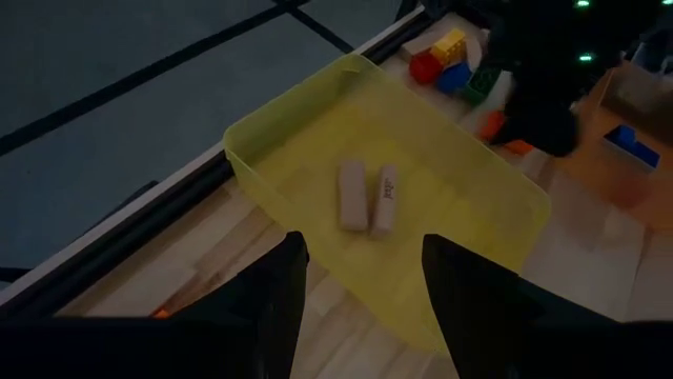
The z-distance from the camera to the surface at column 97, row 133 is 126 centimetres.
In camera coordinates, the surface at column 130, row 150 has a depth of 125 centimetres.
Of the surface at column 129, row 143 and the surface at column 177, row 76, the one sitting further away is the surface at column 177, row 76.
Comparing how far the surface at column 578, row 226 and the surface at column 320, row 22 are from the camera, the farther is the surface at column 320, row 22.
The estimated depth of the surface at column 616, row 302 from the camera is 35 centimetres.
